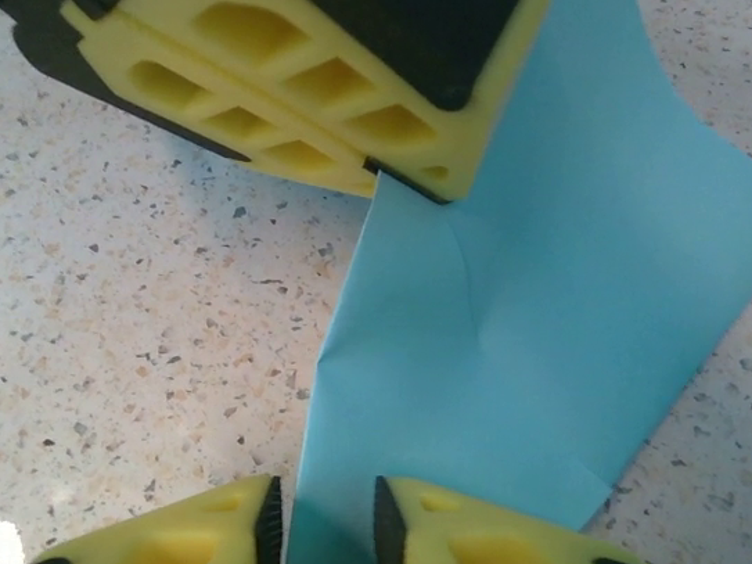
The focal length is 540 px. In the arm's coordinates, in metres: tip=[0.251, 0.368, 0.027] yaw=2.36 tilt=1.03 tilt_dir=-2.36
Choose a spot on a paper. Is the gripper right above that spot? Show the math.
Paper: pixel (522, 324)
Spot straight below the gripper: (327, 522)
Error right in the picture ~ 0.047 m
Error up in the picture ~ 0.044 m
Picture right, in the arm's axes = (cos(yaw), sin(yaw)) = (cos(2.36), sin(2.36)) = (-0.710, 0.704)
Picture up, in the arm's axes = (-sin(yaw), cos(yaw)) = (-0.704, -0.710)
Move = error right * picture right + error up * picture up = 0.047 * (-0.710, 0.704) + 0.044 * (-0.704, -0.710) = (-0.064, 0.002) m
Goal = tip + move = (0.251, 0.368) + (-0.064, 0.002) = (0.187, 0.370) m
Distance to move = sqrt((-0.064)**2 + 0.002**2) = 0.064 m
Lined up (within 0.02 m)? 0.064 >= 0.02, so no
